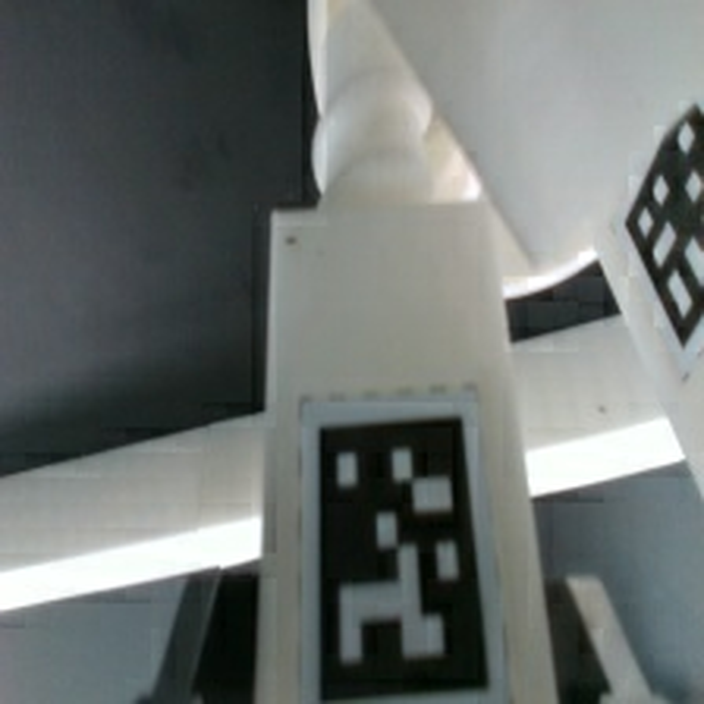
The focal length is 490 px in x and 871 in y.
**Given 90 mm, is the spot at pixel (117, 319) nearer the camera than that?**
no

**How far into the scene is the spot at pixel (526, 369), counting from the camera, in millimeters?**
205 mm

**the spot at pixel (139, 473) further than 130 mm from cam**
yes

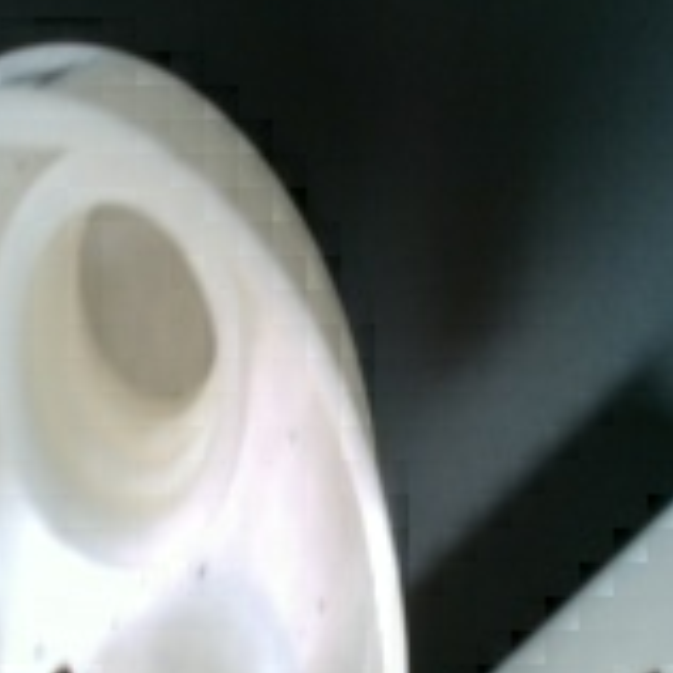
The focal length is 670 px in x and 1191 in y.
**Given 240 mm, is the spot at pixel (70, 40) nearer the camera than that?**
yes

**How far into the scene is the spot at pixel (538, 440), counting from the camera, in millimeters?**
122 mm

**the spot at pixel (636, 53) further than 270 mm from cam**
no

